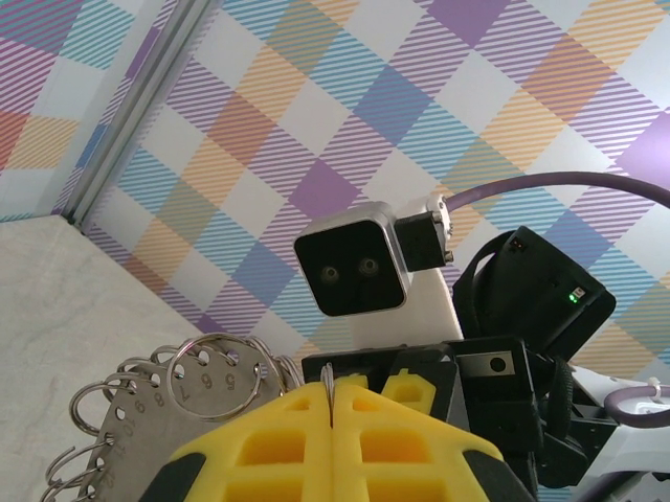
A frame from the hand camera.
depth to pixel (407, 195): 66 cm
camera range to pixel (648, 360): 65 cm
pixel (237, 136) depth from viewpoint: 68 cm
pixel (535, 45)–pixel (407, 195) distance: 28 cm
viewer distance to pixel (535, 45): 58 cm
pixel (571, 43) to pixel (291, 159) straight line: 44 cm
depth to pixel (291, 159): 68 cm
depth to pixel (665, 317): 63 cm
